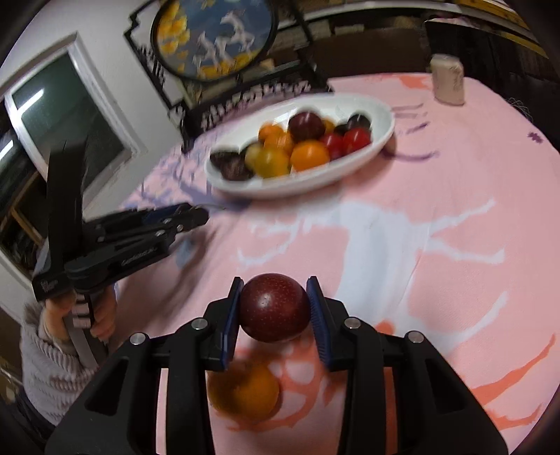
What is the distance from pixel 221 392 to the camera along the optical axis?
0.085 m

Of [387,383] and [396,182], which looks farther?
[396,182]

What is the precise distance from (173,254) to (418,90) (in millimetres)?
529

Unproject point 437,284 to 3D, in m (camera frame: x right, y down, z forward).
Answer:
(0.105, 0.036, 0.109)

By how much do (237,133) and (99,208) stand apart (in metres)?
1.160

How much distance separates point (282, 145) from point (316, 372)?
0.713 feet

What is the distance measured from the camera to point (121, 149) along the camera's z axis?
3.565ft

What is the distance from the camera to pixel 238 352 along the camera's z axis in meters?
0.132

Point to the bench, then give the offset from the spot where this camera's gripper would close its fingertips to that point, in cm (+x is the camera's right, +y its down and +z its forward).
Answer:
(455, 245), offset (12.9, -2.4, -1.2)

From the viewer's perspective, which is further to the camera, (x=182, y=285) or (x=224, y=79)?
(x=224, y=79)

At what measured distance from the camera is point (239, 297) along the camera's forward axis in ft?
0.342

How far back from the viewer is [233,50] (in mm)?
370

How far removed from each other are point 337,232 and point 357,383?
132 mm

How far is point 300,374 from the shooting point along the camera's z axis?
0.109m

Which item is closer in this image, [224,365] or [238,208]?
[224,365]

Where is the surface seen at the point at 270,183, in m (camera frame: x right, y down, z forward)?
(-0.006, -0.039, 0.183)

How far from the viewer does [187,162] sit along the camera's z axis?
17.30 inches

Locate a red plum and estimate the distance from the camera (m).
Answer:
(275, 312), 0.094 m

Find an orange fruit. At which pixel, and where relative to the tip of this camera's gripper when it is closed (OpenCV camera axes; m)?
[245,390], offset (-0.017, 0.046, -0.044)

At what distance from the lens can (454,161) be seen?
0.161 meters
